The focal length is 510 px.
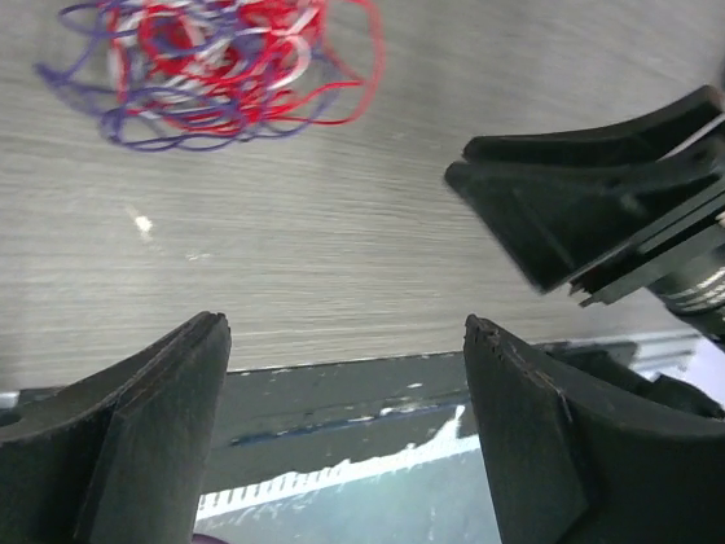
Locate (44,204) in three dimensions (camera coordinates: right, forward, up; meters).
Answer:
(-0.152, 0.238, 0.033)

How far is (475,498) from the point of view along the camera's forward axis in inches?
23.91

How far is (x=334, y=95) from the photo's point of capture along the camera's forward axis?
294 mm

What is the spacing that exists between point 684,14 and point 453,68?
0.865 ft

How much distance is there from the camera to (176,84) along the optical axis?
20.8 cm

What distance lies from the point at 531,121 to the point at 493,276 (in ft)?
0.442

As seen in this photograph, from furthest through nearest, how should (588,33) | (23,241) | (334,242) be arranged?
(588,33), (334,242), (23,241)

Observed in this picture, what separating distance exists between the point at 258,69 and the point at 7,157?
12.2 cm

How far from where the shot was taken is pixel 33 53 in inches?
8.31

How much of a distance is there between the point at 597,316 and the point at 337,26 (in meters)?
0.460

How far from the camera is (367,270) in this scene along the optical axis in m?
0.367

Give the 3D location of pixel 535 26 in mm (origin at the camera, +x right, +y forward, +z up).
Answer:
(122, 355, 174)

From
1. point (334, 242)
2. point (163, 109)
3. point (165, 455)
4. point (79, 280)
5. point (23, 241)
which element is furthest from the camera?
point (334, 242)

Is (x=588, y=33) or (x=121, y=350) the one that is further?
(x=588, y=33)

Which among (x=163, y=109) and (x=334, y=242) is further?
(x=334, y=242)

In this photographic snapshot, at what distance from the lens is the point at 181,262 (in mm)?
288

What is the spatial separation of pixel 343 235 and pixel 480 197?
113 mm

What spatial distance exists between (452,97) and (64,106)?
23.3cm

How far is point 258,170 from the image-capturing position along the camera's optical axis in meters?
0.289

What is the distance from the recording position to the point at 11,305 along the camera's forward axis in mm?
249

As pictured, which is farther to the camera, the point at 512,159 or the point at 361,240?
the point at 361,240

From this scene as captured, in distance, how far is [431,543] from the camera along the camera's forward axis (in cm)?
59.3

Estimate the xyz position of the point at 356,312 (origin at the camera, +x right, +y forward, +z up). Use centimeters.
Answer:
(-0.4, 37.9, -3.0)
